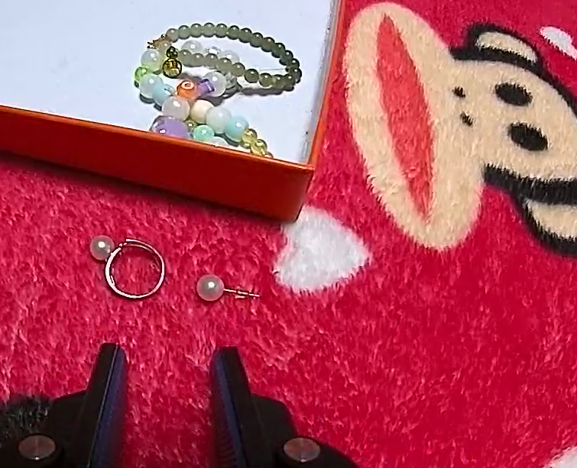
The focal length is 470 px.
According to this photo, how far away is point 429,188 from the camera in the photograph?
6.69 inches

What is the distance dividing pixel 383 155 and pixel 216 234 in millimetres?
72

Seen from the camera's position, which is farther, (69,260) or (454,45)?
(454,45)

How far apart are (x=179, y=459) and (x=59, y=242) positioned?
79 mm

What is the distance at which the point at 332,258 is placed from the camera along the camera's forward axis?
15.0 cm

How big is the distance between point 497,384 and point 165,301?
0.107m

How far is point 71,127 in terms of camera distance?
0.423 feet

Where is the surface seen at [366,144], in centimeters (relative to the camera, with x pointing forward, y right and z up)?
(17.7, 3.1, 3.4)

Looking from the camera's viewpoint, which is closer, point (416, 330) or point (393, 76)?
point (416, 330)

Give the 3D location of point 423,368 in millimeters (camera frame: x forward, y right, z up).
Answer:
(134, 42, -39)

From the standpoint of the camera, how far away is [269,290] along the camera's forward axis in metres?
0.142

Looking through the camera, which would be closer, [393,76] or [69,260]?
[69,260]

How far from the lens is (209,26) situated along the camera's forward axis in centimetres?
19.6

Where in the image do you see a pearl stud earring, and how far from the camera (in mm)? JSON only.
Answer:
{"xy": [214, 291], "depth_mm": 138}

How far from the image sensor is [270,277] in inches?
5.66

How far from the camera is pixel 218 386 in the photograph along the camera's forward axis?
0.345 feet

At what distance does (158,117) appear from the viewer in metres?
0.153

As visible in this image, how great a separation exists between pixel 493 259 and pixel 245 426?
0.111m

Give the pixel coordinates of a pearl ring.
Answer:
[134, 272]
